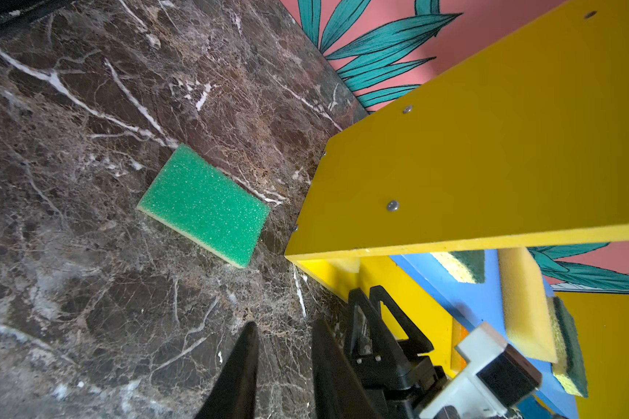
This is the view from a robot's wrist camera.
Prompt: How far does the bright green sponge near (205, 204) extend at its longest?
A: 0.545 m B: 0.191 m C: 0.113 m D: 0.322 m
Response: C

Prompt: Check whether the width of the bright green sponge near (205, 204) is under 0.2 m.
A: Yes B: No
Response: A

